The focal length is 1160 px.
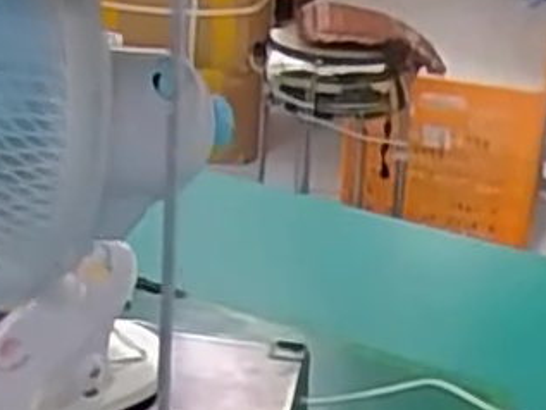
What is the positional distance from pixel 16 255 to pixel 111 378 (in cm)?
13.6

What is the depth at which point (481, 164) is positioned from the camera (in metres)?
2.73

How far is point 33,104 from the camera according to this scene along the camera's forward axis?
0.53m

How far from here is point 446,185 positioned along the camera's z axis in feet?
9.05

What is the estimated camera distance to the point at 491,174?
2.75m

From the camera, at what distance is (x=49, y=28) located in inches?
20.35

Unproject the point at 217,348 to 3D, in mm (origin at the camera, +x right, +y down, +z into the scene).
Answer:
(-38, 100, 811)

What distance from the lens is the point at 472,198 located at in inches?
109.44

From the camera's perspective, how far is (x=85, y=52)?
1.692ft

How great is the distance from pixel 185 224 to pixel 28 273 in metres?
0.34

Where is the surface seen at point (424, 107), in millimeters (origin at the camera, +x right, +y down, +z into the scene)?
(345, -222, 2641)

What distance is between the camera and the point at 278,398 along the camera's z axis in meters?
0.77

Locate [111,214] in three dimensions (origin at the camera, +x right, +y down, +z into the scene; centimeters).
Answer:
(-9.1, 0.5, 65.2)

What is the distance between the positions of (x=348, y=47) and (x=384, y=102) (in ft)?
0.45

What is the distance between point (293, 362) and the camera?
0.80 m

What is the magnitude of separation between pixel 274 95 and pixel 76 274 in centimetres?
171.7
